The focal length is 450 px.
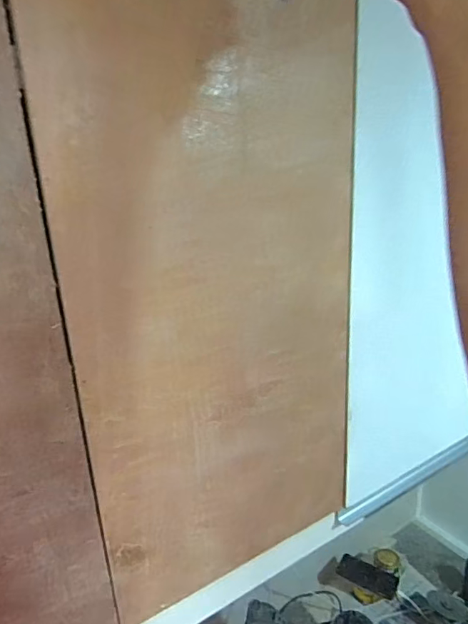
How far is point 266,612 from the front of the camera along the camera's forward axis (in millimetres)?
977

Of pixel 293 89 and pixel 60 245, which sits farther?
pixel 293 89

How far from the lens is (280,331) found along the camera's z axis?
56.6 centimetres

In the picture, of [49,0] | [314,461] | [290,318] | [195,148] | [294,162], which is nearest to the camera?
[49,0]

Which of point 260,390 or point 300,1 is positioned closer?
point 300,1

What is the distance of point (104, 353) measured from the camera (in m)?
0.451

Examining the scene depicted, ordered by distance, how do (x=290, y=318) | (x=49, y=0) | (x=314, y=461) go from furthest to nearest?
(x=314, y=461) → (x=290, y=318) → (x=49, y=0)

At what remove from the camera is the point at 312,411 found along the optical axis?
63.6 centimetres

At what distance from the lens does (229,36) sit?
1.431ft

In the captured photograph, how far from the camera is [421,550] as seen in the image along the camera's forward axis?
146.7 centimetres

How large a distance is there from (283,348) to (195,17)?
372 mm

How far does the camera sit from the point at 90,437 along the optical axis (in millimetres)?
467

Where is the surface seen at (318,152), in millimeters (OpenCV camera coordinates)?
(99, -187, 525)

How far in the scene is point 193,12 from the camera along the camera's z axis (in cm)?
41.3

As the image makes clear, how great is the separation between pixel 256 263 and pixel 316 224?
94mm

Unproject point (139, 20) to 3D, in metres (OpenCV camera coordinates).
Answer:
(-0.083, -0.257, 0.394)

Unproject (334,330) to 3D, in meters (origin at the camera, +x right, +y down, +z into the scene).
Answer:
(0.141, 0.026, 0.626)

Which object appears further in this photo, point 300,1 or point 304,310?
point 304,310

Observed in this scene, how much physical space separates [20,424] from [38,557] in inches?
5.96

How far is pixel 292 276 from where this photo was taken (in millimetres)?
556

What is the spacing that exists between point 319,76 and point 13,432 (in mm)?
487

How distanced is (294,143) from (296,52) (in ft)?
0.302

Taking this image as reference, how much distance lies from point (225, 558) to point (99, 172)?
53.3 cm
